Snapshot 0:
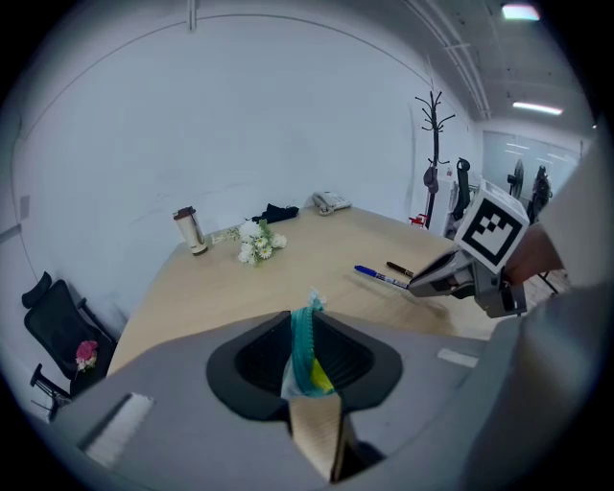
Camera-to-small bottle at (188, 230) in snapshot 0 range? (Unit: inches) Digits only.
17.2
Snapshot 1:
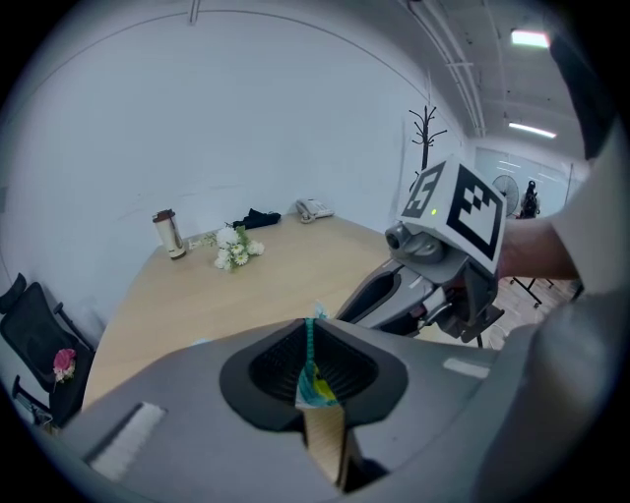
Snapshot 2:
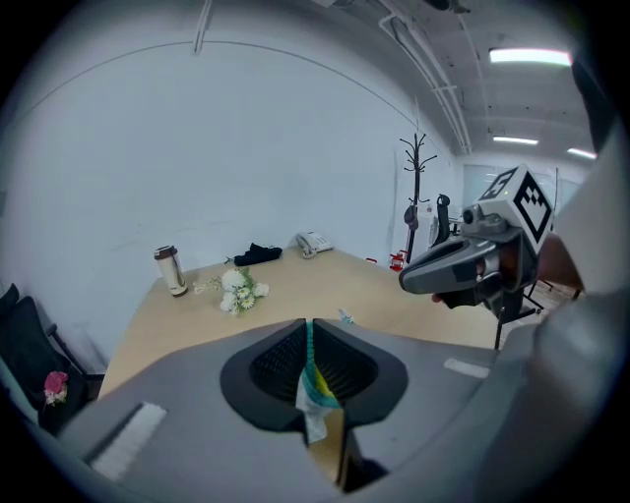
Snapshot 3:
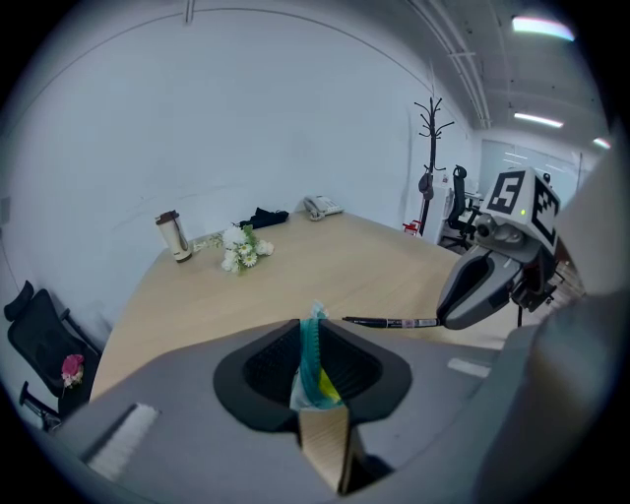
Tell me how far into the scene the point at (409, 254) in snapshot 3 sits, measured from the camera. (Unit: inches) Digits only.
15.7
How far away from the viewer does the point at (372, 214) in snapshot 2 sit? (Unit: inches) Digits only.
52.2
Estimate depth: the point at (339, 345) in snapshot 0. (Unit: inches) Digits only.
2.9
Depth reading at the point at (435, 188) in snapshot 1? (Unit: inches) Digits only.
3.5
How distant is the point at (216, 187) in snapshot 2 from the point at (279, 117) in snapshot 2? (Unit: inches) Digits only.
21.4
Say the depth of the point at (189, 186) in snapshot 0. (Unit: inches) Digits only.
22.9
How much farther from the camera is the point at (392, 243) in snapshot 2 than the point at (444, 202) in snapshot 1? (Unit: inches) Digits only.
62.2
